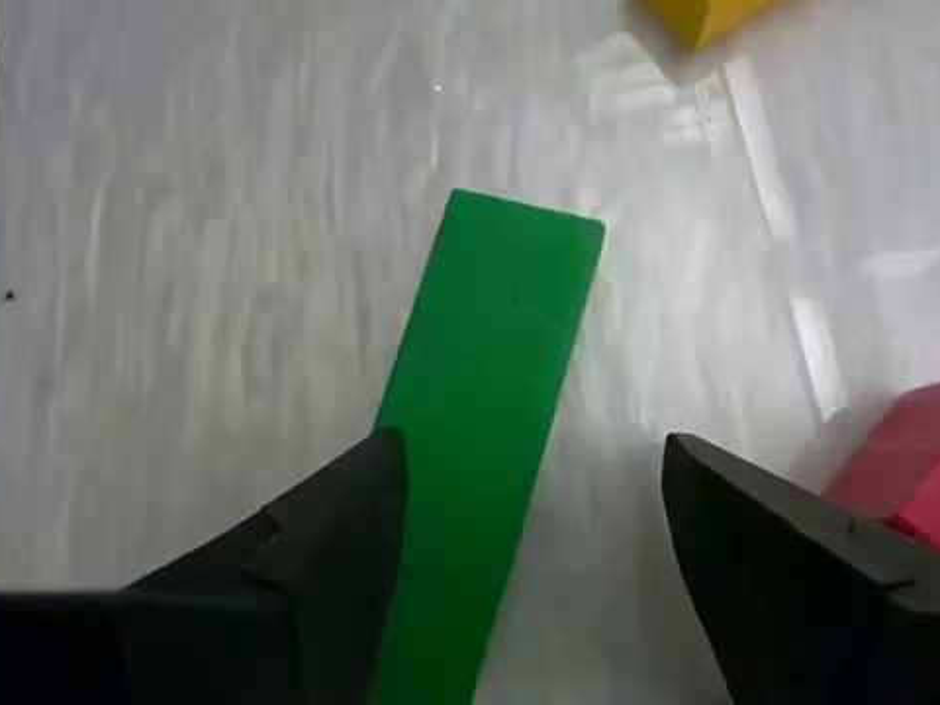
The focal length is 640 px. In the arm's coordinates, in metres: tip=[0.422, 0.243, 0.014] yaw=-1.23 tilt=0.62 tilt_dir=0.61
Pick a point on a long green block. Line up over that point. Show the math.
Long green block: pixel (484, 373)
Where the gripper would land: (537, 461)
Error right in the image ≈ -0.009 m
Error up in the image ≈ 0.015 m
Image right, in the arm's axes = (cos(yaw), sin(yaw)) = (cos(-1.23), sin(-1.23)) = (0.334, -0.942)
Image up, in the arm's axes = (-sin(yaw), cos(yaw)) = (0.942, 0.334)
Move = error right × image right + error up × image up = -0.009 × (0.334, -0.942) + 0.015 × (0.942, 0.334) = (0.011, 0.013) m
Target = tip + move = (0.422, 0.243) + (0.011, 0.013) = (0.433, 0.256) m
Distance to move = √(0.011² + 0.013²) = 0.017 m
Already lined up (within 0.02 m)? 0.017 < 0.02, so yes
